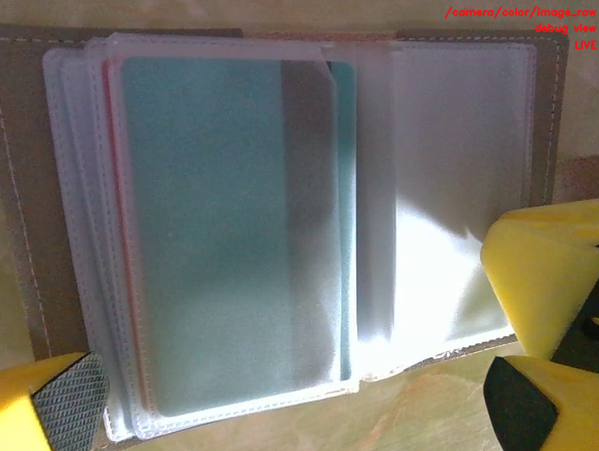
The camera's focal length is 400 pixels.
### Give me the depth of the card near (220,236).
Approximately 3.8 inches.

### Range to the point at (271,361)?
Approximately 4.1 inches.

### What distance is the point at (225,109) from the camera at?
Approximately 3.6 inches.

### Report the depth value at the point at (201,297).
Approximately 3.8 inches.

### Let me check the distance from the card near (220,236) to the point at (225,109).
Approximately 1.2 inches.

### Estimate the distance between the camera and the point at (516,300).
Approximately 4.3 inches.

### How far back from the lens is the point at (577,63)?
Approximately 5.4 inches.

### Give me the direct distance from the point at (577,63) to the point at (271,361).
Approximately 5.6 inches.

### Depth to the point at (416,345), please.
Approximately 4.9 inches.

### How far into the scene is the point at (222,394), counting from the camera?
Approximately 4.0 inches.

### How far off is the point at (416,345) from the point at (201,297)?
Approximately 2.8 inches.

